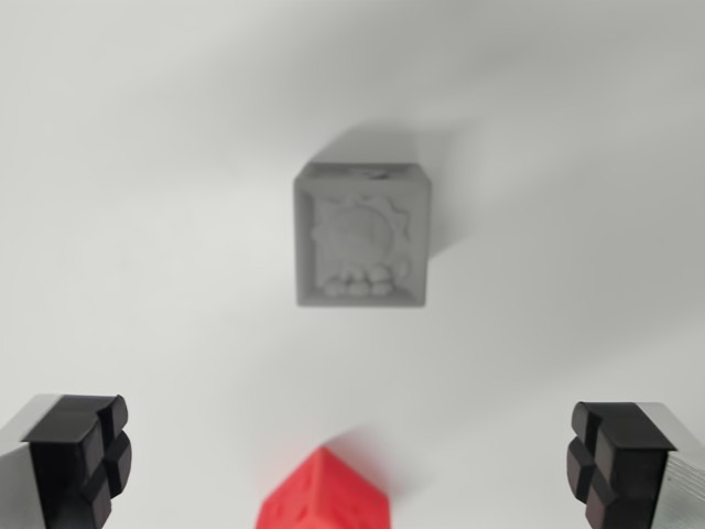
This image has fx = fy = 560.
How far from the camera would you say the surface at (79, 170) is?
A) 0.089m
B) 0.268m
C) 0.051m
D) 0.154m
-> B
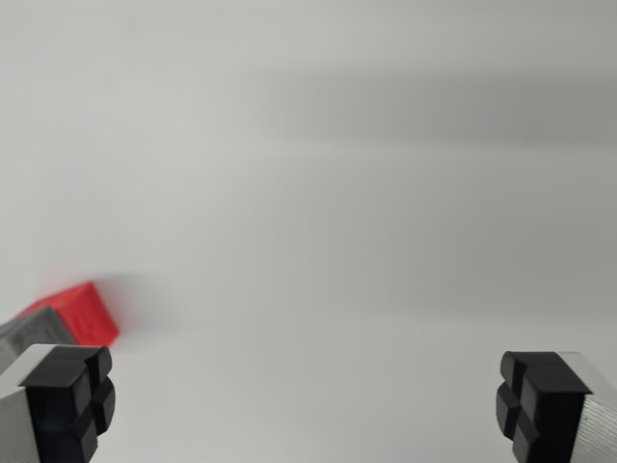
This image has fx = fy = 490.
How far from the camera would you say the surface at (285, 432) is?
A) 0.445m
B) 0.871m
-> A
